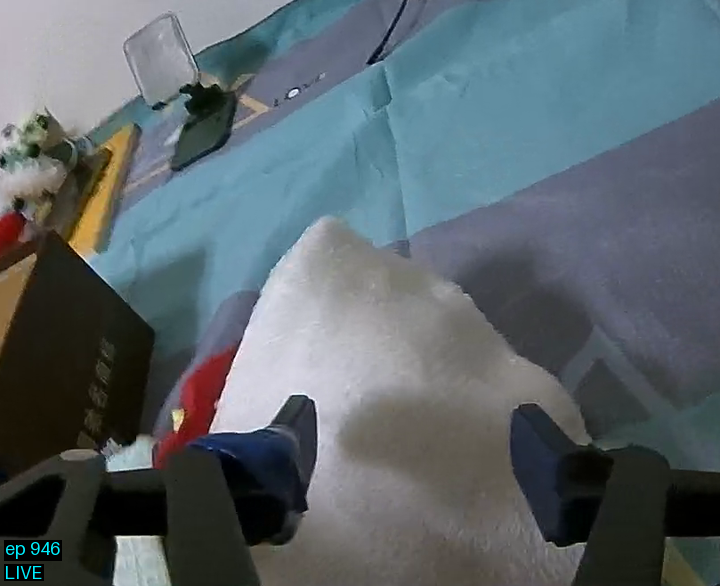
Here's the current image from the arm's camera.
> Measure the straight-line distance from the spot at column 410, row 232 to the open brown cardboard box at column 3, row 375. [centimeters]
roughly 23.1 centimeters
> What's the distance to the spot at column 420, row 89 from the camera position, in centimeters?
roughly 46.2 centimeters
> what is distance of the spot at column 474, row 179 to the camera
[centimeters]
roughly 37.2 centimeters
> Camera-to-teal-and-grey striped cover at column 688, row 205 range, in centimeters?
roughly 28.0 centimeters
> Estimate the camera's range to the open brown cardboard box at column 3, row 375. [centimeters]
roughly 29.1 centimeters
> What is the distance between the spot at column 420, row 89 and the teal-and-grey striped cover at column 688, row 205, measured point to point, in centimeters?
roughly 23.7 centimeters
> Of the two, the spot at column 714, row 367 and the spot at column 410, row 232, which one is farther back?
the spot at column 410, row 232
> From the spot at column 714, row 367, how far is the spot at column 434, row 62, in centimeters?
roughly 33.2 centimeters
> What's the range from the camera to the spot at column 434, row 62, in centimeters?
roughly 47.6 centimeters
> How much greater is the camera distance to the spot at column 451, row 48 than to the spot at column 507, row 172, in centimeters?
roughly 11.5 centimeters
